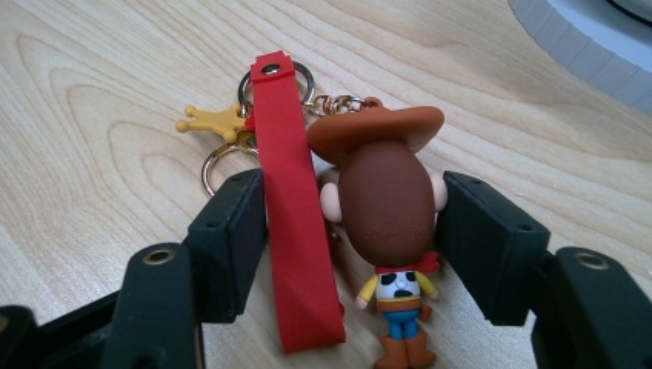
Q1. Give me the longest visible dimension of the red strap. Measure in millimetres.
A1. 96

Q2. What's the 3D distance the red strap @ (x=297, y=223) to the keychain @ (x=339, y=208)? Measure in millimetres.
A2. 12

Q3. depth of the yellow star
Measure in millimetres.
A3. 120

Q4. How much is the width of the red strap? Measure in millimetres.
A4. 14

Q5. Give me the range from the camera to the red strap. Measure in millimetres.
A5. 88

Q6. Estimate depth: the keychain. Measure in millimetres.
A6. 86

